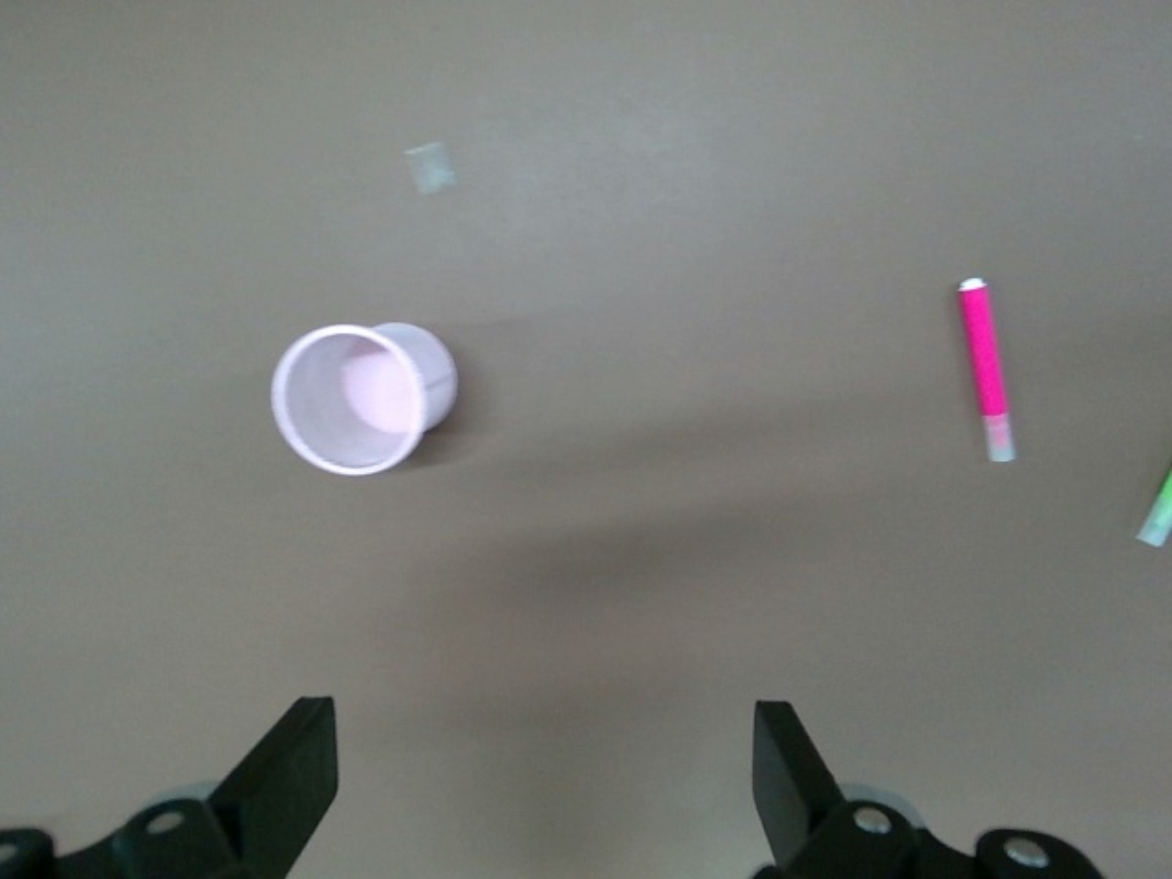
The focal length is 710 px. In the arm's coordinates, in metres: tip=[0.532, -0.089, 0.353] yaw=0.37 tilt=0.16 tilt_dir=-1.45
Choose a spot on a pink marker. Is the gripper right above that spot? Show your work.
Pink marker: pixel (975, 293)
Where the gripper would land: (596, 416)
Error right in the picture ≈ 0.252 m
Error up in the picture ≈ 0.082 m
Picture right, in the arm's axes = (cos(yaw), sin(yaw)) = (cos(0.37), sin(0.37)) = (0.932, 0.362)
Picture up, in the arm's axes = (-sin(yaw), cos(yaw)) = (-0.362, 0.932)
Move = error right * picture right + error up * picture up = 0.252 * (0.932, 0.362) + 0.082 * (-0.362, 0.932) = (0.205, 0.168) m
Goal = tip + move = (0.532, -0.089) + (0.205, 0.168) = (0.737, 0.079) m
Length of the move = sqrt(0.205^2 + 0.168^2) = 0.265 m
Lined up (within 0.02 m)? 0.265 >= 0.02, so no
